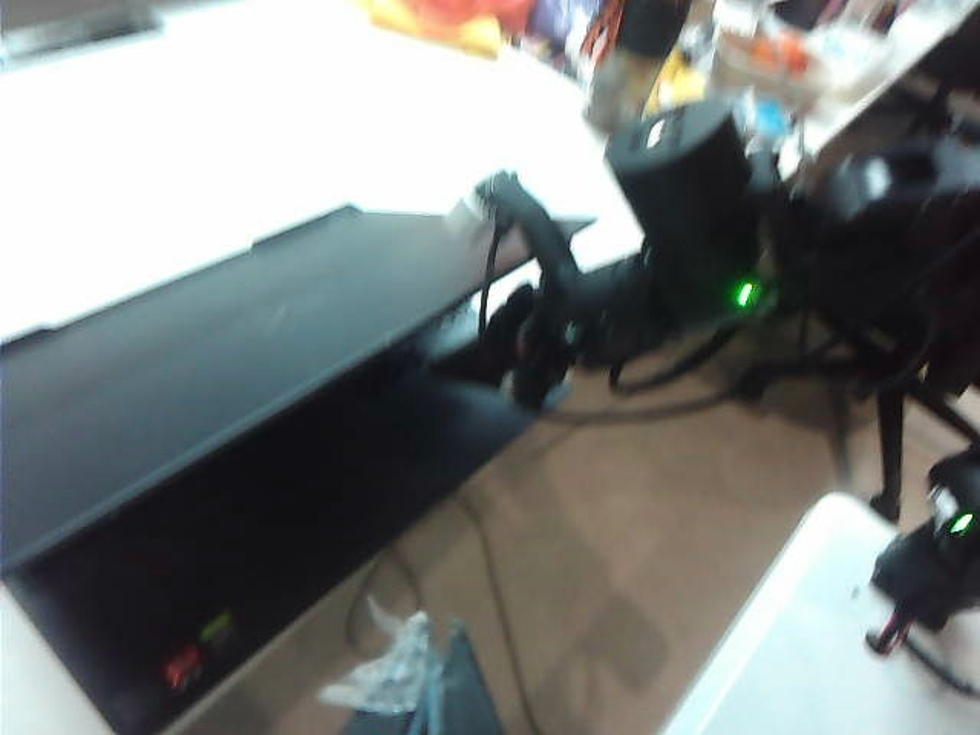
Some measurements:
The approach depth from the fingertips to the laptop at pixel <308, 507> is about 26 centimeters.
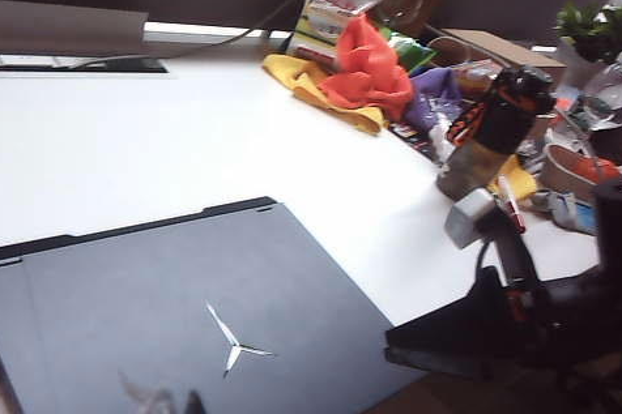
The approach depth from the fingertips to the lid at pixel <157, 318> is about 32 centimeters.
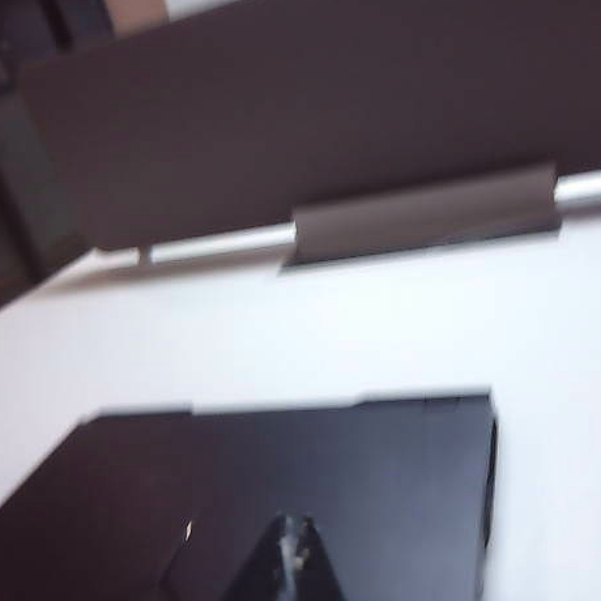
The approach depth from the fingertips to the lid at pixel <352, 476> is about 20 centimeters.
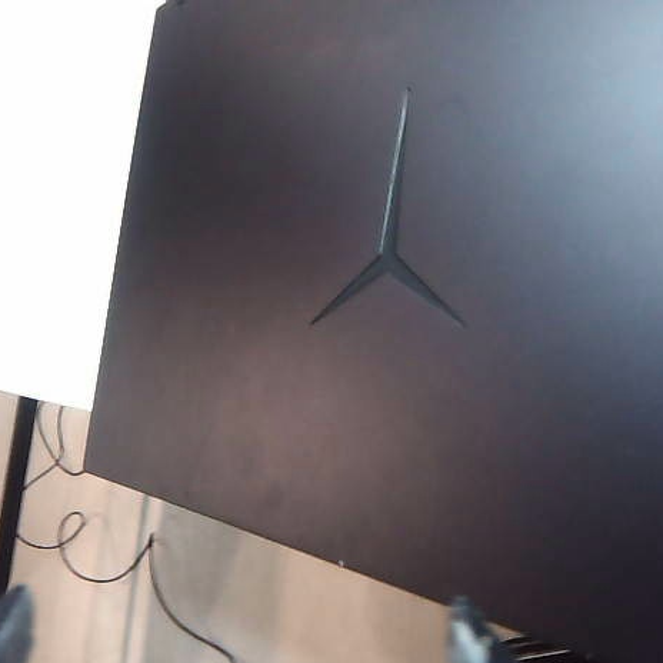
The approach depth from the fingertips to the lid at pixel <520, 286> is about 9 centimeters.
